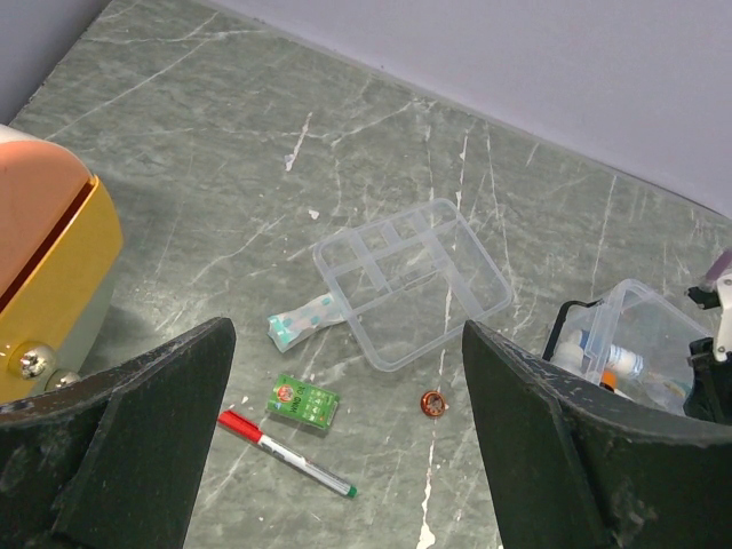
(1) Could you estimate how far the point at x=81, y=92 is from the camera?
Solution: 49.7 cm.
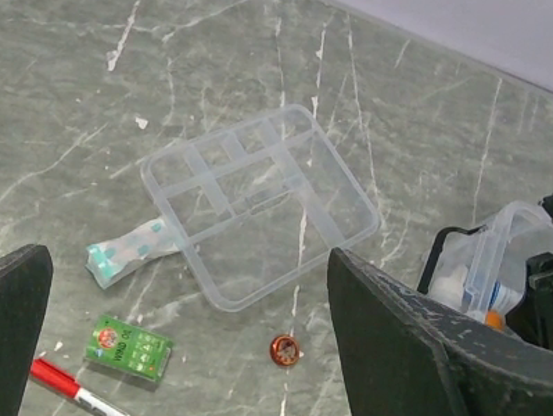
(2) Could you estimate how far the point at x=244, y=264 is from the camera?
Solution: 49.8 cm.
